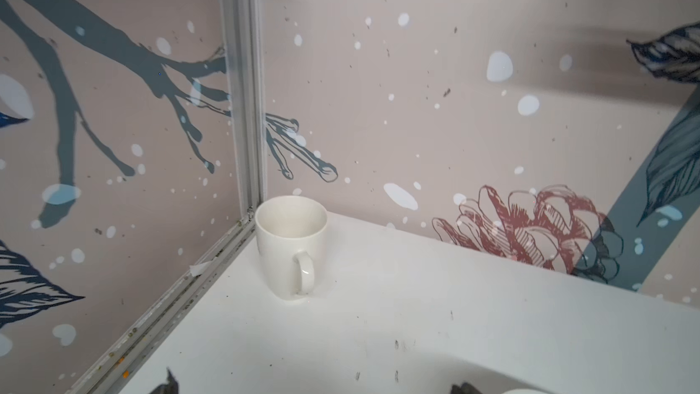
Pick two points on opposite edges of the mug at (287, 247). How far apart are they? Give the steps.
Physical size ≈ 7.2 cm
Opposite edges: (258, 249), (325, 246)
Apparent size = √((325 − 258)² + (249 − 246)²) = 67 px
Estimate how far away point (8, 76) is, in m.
0.205
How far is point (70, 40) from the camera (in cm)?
23.6
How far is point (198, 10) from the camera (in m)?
0.351
